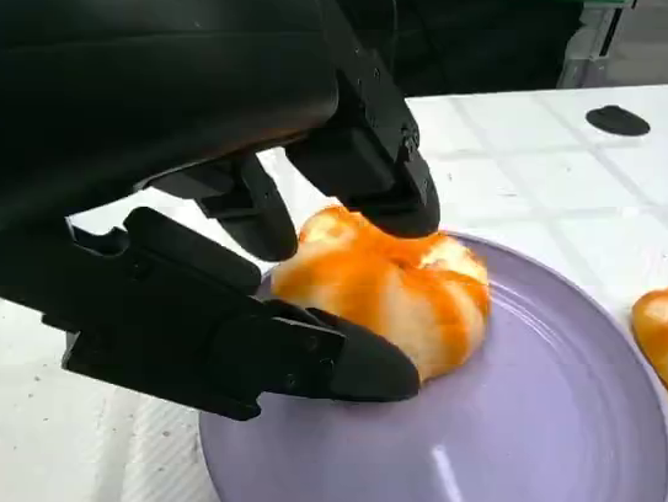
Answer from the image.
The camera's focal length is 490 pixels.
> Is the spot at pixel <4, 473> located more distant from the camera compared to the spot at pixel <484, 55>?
No
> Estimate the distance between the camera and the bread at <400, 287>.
Around 8.0 inches
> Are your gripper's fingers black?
Yes, your question is right: my gripper's fingers are black.
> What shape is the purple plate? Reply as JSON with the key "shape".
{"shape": "round"}
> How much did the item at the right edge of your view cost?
I can't tell its price from a photo.
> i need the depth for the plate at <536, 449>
Around 8.2 inches
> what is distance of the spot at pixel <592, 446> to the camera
Around 8.1 inches
